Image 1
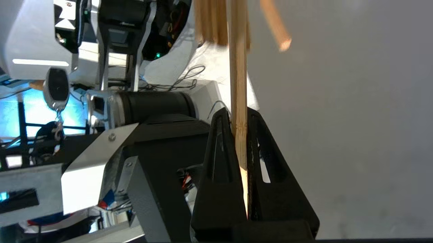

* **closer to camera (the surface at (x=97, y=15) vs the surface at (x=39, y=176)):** the surface at (x=39, y=176)
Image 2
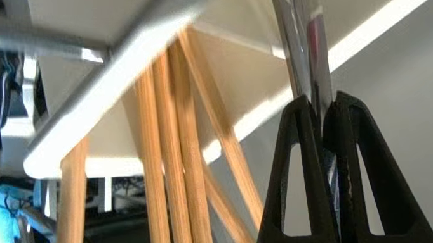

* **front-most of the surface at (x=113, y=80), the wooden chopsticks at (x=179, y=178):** the surface at (x=113, y=80)
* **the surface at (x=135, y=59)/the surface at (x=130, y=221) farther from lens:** the surface at (x=130, y=221)
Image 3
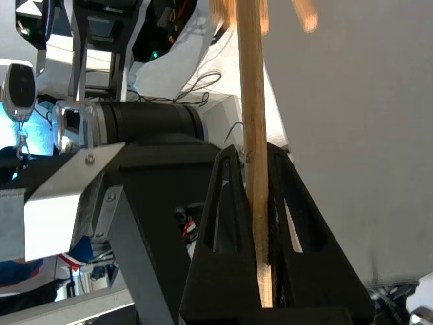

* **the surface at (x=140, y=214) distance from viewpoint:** 34.6 centimetres
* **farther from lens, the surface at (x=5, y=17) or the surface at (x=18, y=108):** the surface at (x=5, y=17)
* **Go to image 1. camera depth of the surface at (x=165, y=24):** 75.2 centimetres
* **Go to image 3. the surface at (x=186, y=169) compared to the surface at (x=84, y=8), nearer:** the surface at (x=186, y=169)
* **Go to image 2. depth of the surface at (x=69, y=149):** 14.7 centimetres
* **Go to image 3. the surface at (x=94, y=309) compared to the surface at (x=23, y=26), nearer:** the surface at (x=23, y=26)
